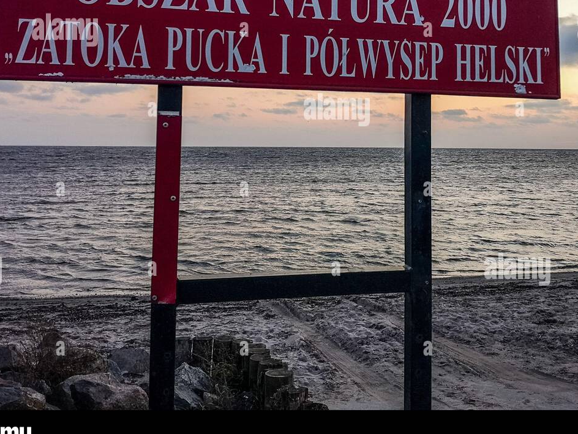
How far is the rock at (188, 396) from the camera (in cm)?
632.0
